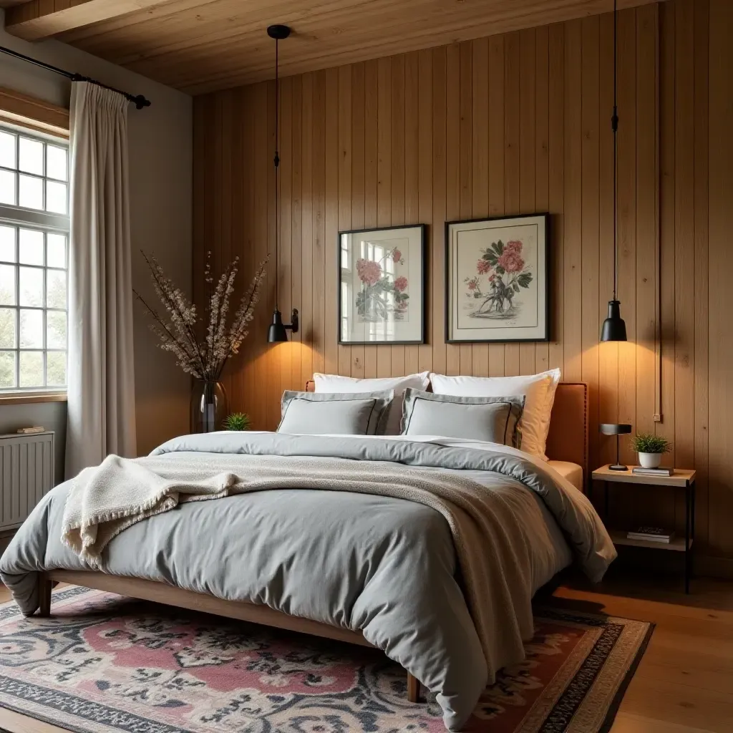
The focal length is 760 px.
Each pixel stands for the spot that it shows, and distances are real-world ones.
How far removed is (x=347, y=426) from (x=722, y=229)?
7.05 feet

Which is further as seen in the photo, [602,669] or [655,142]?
[655,142]

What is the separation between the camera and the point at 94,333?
451cm

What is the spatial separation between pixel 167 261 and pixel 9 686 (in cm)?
328

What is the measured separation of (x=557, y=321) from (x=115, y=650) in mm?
2778

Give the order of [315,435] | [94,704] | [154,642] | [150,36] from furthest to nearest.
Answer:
[150,36], [315,435], [154,642], [94,704]

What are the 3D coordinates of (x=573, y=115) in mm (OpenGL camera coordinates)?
(1137, 1381, -4207)

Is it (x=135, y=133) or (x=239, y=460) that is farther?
(x=135, y=133)

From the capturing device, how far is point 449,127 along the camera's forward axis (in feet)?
15.0

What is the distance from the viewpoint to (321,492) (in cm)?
269

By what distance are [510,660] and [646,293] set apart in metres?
2.30

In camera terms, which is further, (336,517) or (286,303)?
(286,303)

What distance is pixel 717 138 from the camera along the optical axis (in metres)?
3.85

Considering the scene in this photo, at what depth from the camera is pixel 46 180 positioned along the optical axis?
4.53 metres

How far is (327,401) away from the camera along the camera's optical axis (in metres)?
4.25

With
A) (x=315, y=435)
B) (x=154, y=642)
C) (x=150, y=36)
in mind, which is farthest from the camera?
(x=150, y=36)

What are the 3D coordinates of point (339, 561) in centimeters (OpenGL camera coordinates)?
(-8, -61, -240)

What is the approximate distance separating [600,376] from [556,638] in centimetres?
163

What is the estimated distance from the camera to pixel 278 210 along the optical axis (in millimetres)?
5133

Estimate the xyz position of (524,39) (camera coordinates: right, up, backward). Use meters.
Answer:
(0.89, 1.86, -4.33)

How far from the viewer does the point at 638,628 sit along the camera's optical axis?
310 cm

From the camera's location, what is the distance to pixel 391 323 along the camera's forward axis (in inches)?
186

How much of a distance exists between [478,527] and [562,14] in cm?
300
